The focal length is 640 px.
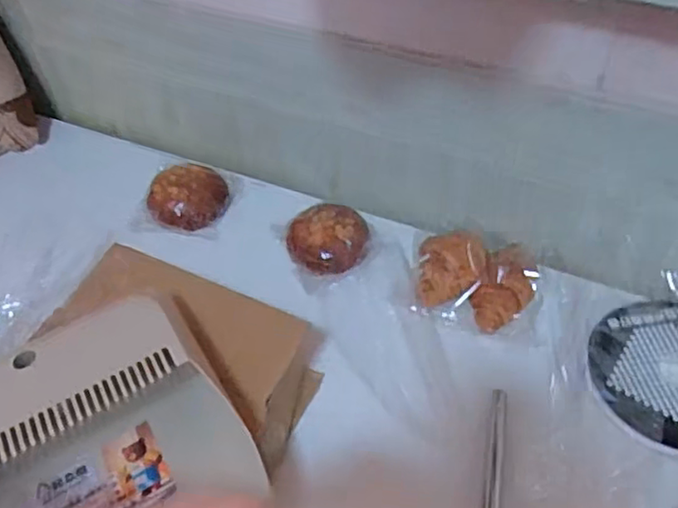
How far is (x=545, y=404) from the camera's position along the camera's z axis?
0.640m

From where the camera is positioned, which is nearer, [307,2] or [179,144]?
[307,2]

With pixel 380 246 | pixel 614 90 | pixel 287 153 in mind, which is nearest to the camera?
pixel 614 90

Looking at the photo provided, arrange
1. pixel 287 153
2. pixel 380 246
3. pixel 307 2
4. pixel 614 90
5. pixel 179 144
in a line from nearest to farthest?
pixel 614 90 < pixel 307 2 < pixel 380 246 < pixel 287 153 < pixel 179 144

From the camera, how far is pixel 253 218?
0.859 metres

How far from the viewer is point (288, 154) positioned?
2.912ft

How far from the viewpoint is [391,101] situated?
75.0cm

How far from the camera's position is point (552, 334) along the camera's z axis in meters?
0.699

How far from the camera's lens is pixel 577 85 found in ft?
2.038

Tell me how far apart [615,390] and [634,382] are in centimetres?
2.5

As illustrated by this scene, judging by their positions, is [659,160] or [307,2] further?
[307,2]

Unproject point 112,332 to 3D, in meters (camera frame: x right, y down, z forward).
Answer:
(-0.193, 0.067, 0.546)

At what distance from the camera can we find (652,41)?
55.9cm

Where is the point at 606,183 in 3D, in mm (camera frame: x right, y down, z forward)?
(282, -75, 677)

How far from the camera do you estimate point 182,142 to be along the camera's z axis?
0.982 m

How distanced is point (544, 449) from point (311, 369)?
0.842ft

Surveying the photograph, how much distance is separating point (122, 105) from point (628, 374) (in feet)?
2.613

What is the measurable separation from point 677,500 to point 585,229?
0.291 metres

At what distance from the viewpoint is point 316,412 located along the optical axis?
0.683 m

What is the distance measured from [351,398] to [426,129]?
322 mm

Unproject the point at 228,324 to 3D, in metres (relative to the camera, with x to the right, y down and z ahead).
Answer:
(-0.112, 0.071, 0.651)

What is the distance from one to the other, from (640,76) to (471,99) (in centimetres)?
17.6

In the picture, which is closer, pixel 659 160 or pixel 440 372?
pixel 659 160
